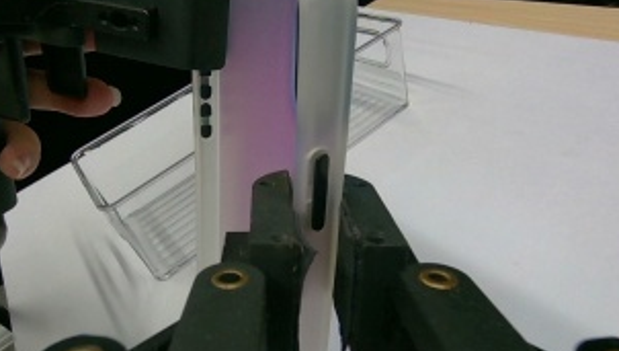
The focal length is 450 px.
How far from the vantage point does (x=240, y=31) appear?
15.0cm

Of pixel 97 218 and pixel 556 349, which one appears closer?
pixel 556 349

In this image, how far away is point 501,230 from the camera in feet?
0.859

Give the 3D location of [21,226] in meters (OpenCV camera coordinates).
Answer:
(-0.272, 0.048, 0.397)

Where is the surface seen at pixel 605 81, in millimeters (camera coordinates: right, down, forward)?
(214, -68, 342)

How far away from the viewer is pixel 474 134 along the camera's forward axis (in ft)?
1.092

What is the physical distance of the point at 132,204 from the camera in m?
0.375

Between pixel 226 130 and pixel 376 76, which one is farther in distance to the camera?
pixel 376 76

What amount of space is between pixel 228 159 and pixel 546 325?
0.543 feet

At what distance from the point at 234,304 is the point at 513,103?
33.7 centimetres

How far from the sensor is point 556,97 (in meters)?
0.341

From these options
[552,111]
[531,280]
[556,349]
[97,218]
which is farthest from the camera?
[97,218]

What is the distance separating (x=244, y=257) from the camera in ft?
0.265

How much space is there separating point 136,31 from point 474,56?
1.144 ft

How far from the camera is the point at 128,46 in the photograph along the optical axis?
14.6cm

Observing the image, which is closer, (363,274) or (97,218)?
(363,274)

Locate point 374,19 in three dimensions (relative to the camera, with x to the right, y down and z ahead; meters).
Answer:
(0.051, -0.125, 0.366)

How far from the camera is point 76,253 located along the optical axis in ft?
1.133

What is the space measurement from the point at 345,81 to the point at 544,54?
14.44 inches

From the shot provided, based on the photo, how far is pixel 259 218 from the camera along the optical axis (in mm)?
84

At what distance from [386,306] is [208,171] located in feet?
0.395

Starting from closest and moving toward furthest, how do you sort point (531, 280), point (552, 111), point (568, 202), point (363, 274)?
point (363, 274)
point (531, 280)
point (568, 202)
point (552, 111)

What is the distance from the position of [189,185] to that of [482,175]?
0.228 meters
